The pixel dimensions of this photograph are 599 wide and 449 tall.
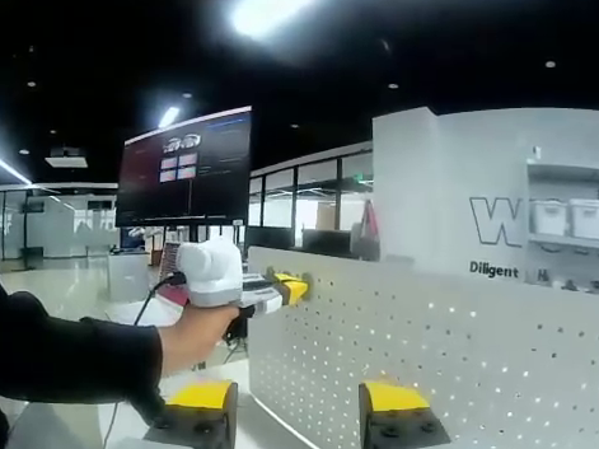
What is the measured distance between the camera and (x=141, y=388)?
229mm

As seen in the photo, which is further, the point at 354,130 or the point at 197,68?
the point at 354,130

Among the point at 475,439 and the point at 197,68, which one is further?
the point at 197,68

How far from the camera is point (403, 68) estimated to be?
206.9 centimetres

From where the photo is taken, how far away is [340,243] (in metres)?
3.512

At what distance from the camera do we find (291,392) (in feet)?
1.426

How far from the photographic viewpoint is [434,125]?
100.04 inches

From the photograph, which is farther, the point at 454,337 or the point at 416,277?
the point at 416,277

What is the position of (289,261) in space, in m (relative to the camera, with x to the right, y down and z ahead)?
(-0.017, 0.063, 0.454)

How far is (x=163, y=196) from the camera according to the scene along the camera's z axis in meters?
0.803

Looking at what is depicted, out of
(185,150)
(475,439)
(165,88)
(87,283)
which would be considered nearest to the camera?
(475,439)

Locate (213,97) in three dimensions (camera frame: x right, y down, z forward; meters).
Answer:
(-0.966, -1.488, 2.735)

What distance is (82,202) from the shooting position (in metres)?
4.227

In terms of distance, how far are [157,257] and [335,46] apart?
4225 mm

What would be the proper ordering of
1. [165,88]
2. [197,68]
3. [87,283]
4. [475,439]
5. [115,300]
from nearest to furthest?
[475,439]
[197,68]
[165,88]
[115,300]
[87,283]

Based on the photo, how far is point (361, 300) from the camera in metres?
0.337

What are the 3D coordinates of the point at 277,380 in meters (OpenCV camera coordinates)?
(-0.042, 0.309, 0.468)

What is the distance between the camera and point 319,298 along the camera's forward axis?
395 millimetres

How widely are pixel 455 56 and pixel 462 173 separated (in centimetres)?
120.1

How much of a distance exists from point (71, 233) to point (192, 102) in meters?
3.815

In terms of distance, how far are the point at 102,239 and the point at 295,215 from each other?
4000 mm

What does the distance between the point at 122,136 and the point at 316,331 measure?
14.025ft

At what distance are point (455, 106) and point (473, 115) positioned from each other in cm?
22.6
